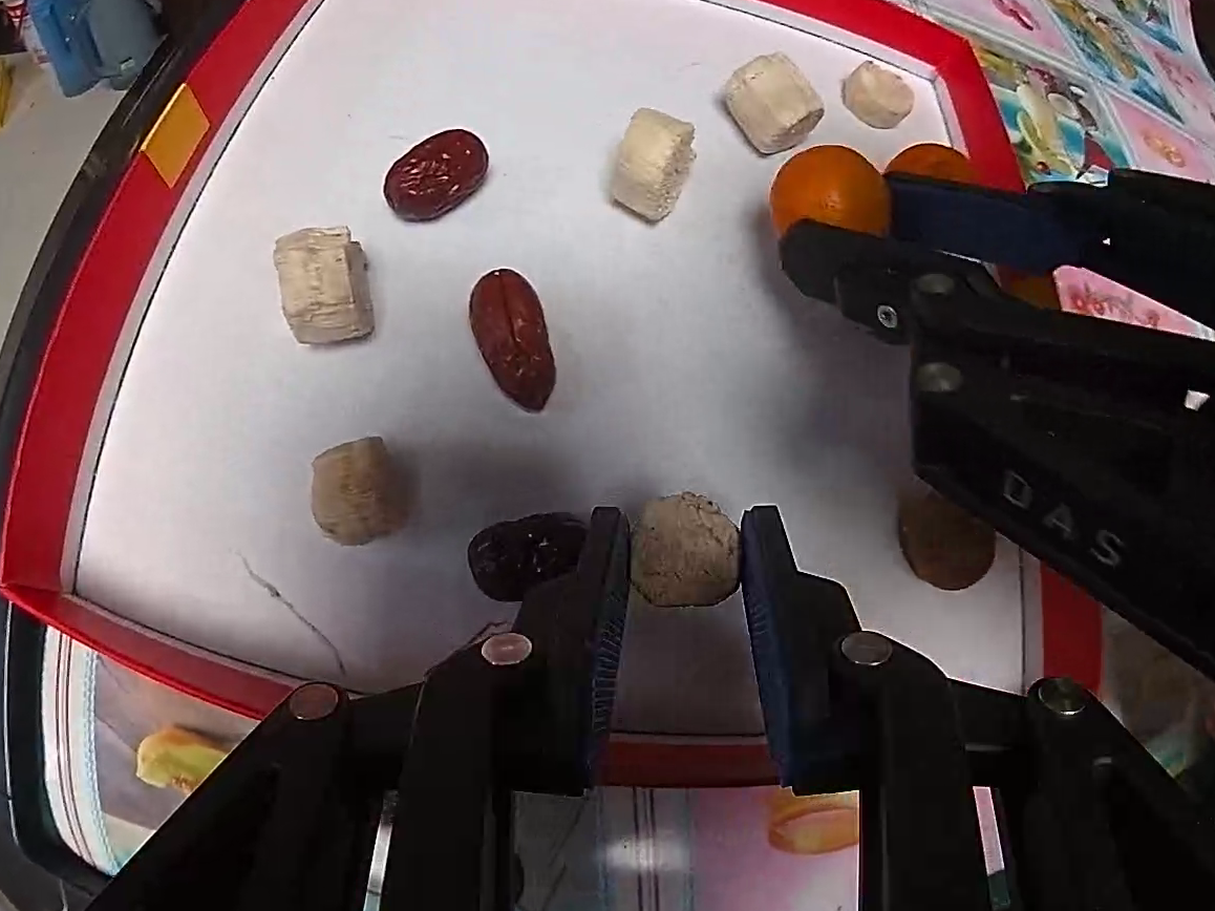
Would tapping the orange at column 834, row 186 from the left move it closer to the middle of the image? no
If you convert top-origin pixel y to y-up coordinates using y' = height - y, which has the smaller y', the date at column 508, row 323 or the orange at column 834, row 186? the date
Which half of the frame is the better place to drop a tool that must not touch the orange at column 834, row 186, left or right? left
